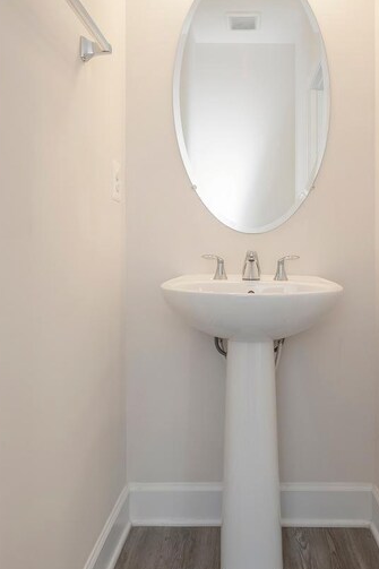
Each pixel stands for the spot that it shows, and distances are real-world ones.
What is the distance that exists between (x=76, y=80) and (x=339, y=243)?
0.98 meters

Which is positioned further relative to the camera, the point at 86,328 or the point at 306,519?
the point at 306,519

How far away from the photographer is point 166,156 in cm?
193

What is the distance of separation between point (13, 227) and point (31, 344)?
0.22 meters

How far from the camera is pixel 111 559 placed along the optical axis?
167 centimetres

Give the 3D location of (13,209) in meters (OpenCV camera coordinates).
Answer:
(-0.30, -0.13, 1.00)

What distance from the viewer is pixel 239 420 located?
5.28ft

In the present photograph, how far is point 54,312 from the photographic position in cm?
122

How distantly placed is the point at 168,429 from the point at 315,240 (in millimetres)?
802

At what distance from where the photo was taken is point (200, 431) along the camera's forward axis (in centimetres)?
194

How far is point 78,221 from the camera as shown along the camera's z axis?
1.39m

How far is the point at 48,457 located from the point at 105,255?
0.66 m

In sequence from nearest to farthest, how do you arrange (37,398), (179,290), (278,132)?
1. (37,398)
2. (179,290)
3. (278,132)

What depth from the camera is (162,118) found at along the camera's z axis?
193cm

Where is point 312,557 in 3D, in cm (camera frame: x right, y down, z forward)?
(37, 81, 170)

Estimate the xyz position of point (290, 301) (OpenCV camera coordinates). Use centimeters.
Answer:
(26, 4, 146)

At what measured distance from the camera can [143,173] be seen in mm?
1933

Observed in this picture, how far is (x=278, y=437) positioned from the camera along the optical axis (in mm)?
1922

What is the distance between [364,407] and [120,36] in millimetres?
1450

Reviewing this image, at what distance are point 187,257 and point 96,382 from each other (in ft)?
1.82

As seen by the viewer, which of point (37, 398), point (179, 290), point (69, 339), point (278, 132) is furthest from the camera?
point (278, 132)

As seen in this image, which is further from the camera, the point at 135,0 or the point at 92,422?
the point at 135,0

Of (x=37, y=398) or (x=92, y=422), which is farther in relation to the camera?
(x=92, y=422)
